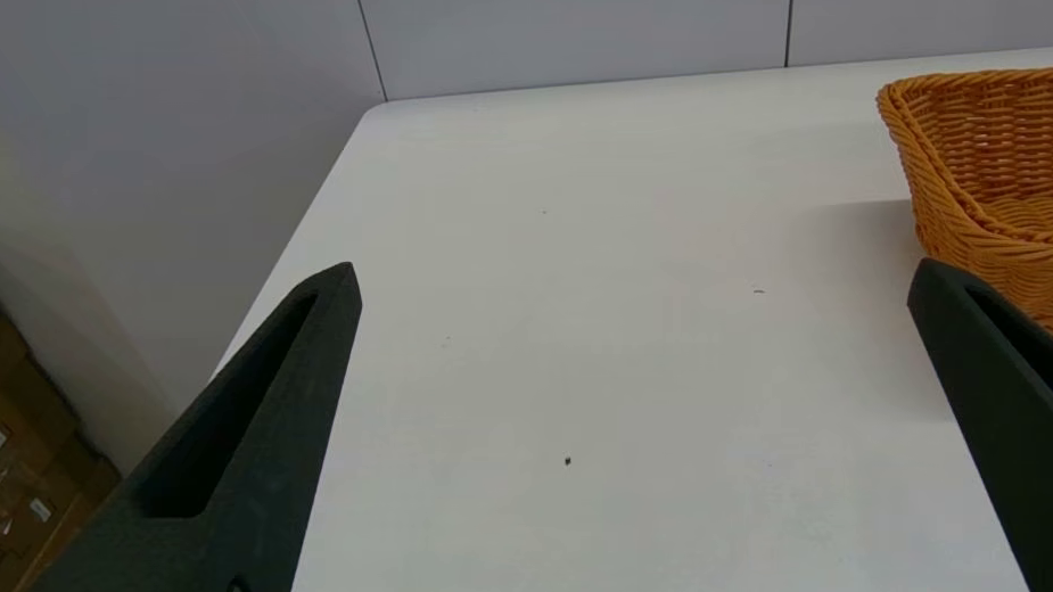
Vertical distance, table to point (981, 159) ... 4 centimetres
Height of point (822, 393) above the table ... 0 centimetres
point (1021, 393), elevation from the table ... 22 centimetres
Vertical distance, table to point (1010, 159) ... 4 centimetres
